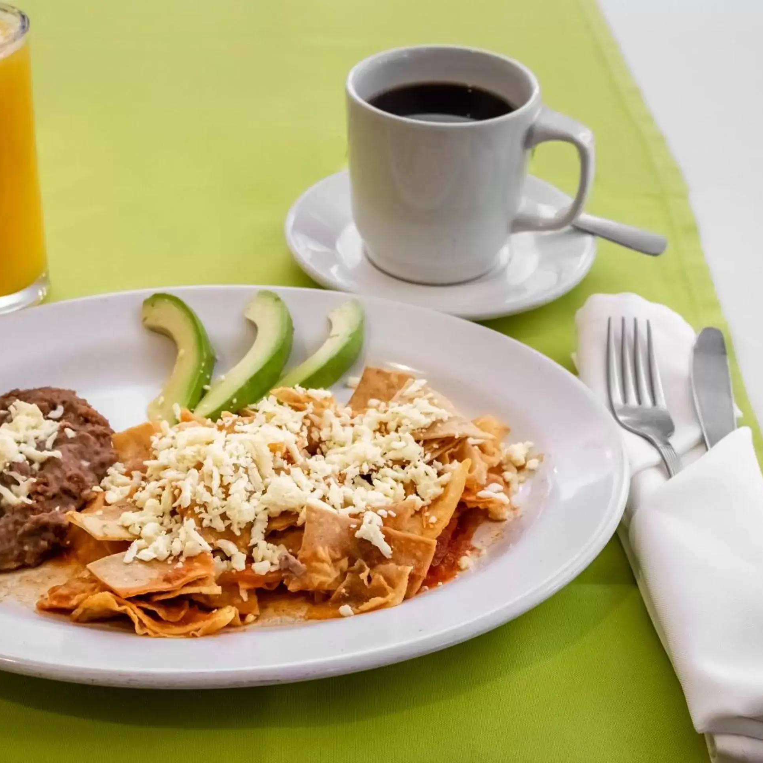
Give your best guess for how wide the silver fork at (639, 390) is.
2.2 centimeters
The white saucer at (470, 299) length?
14.1 centimeters
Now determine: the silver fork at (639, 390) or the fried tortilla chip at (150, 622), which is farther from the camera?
the silver fork
